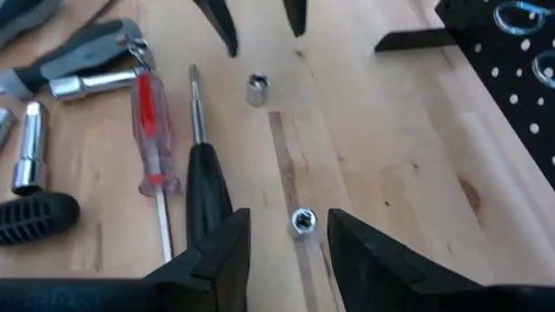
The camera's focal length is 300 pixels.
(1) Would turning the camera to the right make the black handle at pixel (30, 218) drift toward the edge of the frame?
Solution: yes
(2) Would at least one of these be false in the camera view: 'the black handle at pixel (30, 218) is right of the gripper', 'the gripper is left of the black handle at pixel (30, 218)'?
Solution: yes
